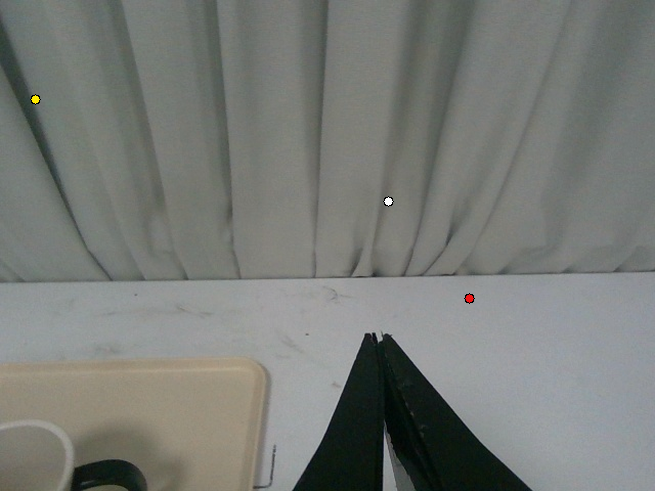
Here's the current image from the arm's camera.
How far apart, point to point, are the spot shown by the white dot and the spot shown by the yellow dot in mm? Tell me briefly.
Somewhere around 388 millimeters.
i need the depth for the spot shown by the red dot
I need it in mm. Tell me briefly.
About 538 millimeters.
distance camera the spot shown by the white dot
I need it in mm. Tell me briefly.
Maybe 490 millimeters.
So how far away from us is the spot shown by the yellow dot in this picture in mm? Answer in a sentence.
I'd estimate 406 millimeters.
